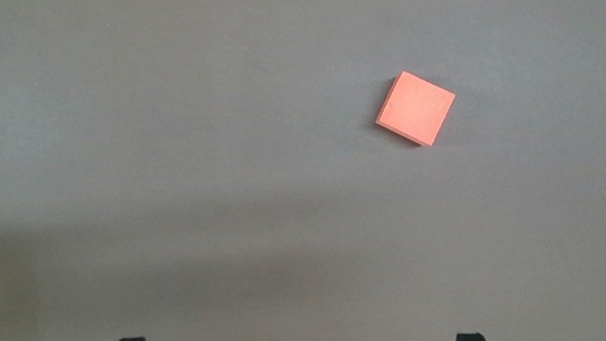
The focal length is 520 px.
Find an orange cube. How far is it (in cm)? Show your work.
Location: (416, 109)
Opposite edges: (387, 95), (443, 122)
Span in pixels = √((443 - 387)² + (122 - 95)²) = 62 px
Actual span ≈ 6.5 cm
Distance = focal length · actual span / span in pixels = 520 · 6.5 / 62 = 54.5 cm
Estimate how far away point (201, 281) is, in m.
0.62
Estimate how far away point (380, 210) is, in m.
0.61
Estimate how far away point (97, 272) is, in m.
0.62
